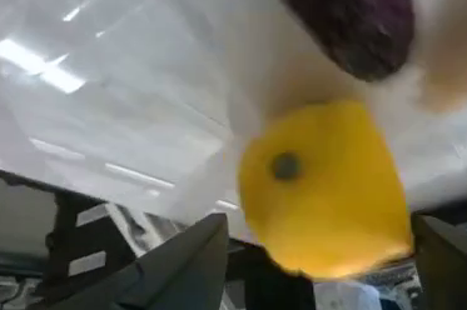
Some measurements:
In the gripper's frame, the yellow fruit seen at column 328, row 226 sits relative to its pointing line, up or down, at 6 millimeters up.
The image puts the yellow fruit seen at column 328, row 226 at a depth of 97 millimeters.
